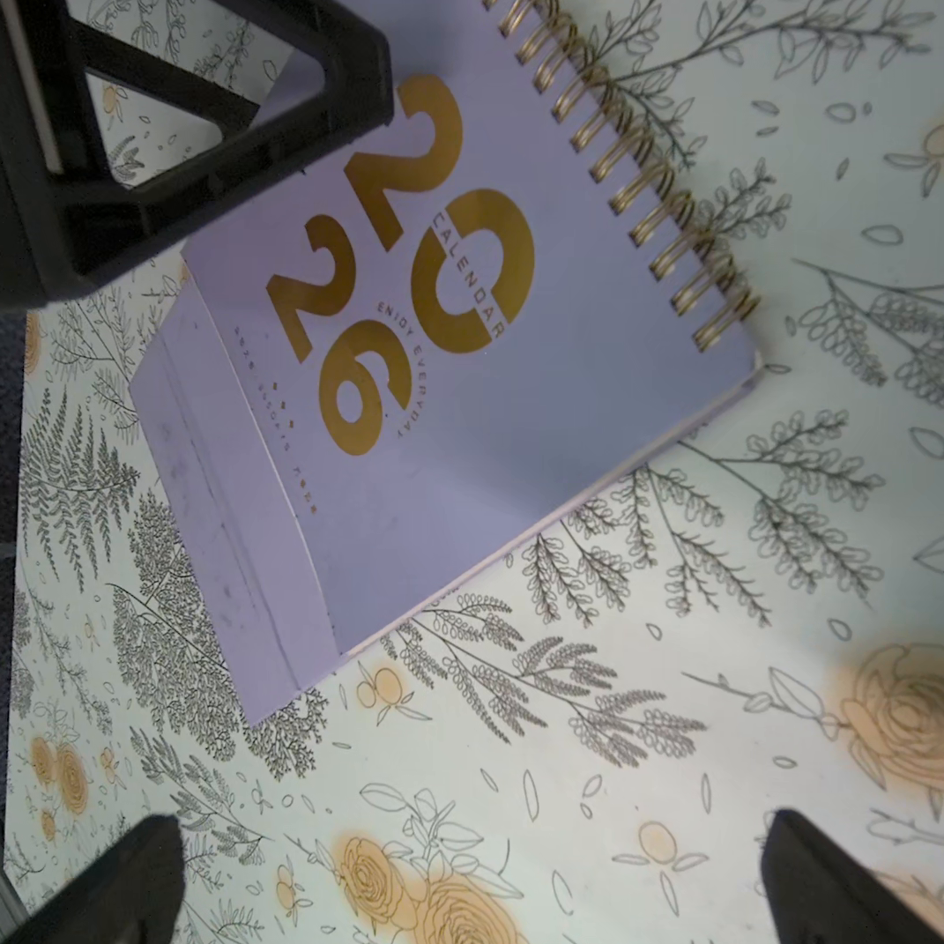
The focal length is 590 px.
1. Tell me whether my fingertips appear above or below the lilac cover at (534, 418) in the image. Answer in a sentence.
The fingertips appear below the lilac cover at (534, 418) in the image.
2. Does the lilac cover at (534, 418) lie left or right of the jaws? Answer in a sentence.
To center on the lilac cover at (534, 418), the arm must translate right.
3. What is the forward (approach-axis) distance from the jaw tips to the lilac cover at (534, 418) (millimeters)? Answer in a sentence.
Projected onto the approach axis, the distance from the fingertips to the lilac cover at (534, 418) comes to 84 mm.
